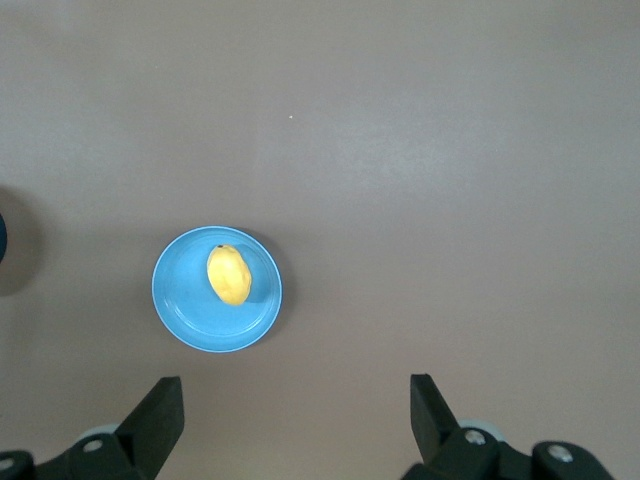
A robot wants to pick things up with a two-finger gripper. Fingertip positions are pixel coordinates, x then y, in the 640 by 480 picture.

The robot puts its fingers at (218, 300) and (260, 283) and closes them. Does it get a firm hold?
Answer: Yes

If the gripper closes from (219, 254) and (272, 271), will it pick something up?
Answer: No

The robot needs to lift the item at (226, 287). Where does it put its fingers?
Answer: [[205, 266], [256, 288]]

